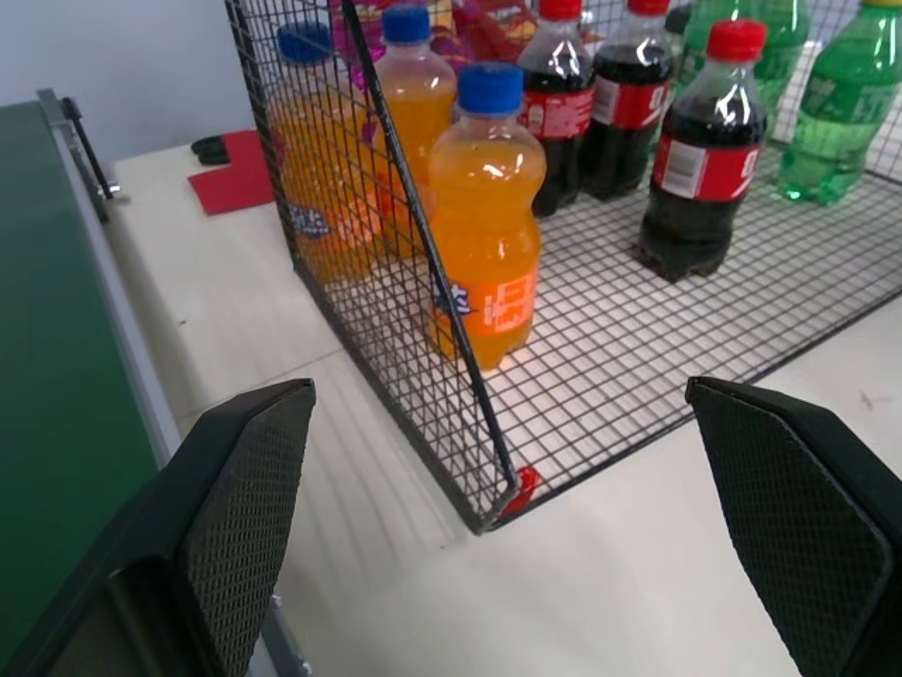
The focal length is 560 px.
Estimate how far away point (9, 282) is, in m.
0.28
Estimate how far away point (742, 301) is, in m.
0.36
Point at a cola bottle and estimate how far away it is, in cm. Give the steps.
Location: (715, 120)
Edges: (662, 136), (756, 162)
Size in the image = sqrt((756 - 662)**2 + (162 - 136)**2) = 98 px
Real size ~ 5.6 cm
Distance = focal length * real size / size in the image = 560 * 5.6 / 98 = 32.0 cm
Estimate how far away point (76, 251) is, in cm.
29.8
